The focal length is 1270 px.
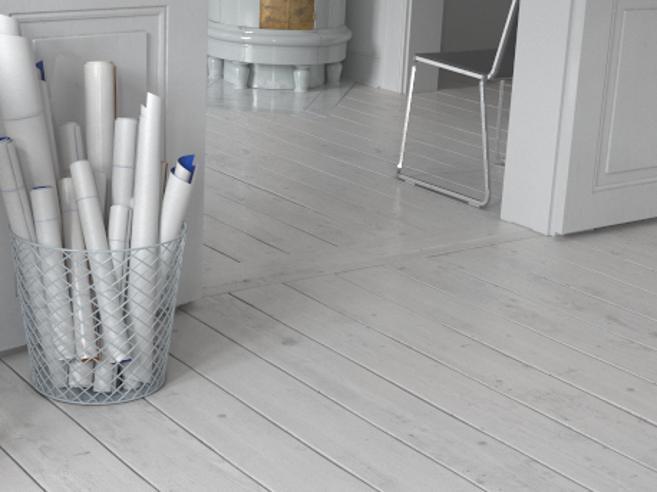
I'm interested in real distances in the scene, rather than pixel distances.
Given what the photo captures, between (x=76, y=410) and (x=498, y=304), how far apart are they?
49.6 inches

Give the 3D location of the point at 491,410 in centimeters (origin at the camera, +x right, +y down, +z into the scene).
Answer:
(35, 35, 273)

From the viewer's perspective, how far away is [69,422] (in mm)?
2568

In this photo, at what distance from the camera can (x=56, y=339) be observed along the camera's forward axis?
261 centimetres

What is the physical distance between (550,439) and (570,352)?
518mm

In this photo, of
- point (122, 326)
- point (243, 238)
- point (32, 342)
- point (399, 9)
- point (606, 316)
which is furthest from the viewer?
point (399, 9)

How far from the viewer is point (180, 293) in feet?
10.5

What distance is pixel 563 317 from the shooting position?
3.33 m

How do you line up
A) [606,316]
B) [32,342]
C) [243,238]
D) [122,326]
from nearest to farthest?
[122,326] → [32,342] → [606,316] → [243,238]

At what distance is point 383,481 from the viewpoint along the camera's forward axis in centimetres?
239

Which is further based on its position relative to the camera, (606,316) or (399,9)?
(399,9)

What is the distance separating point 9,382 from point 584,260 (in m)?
1.83

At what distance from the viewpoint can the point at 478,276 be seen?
3.63m

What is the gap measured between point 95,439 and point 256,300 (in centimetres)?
91

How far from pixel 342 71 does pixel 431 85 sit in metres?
0.55

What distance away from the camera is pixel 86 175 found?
268 centimetres

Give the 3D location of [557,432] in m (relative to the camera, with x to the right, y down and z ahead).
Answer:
(0.47, 0.39, 2.64)

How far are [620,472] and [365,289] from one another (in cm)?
115

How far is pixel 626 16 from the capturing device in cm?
391

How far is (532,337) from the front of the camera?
3.17 metres

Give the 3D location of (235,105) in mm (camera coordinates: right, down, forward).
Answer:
(-432, -656, 5936)

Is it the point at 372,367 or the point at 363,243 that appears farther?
the point at 363,243

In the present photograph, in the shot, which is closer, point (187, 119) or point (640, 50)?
point (187, 119)
